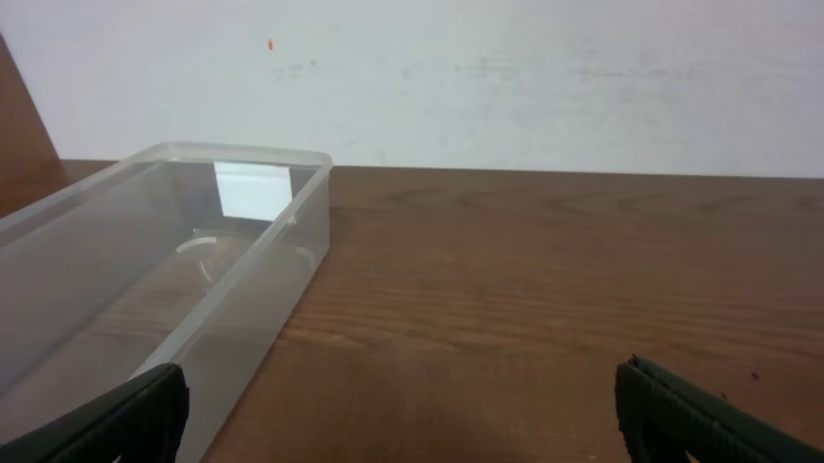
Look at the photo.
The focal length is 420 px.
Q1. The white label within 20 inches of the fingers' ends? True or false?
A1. True

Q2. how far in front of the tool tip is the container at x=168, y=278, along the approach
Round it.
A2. 10 inches

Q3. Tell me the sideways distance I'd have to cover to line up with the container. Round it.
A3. 9 inches to the left

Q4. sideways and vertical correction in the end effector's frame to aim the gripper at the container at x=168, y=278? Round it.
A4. 9 inches to the left and 5 inches down

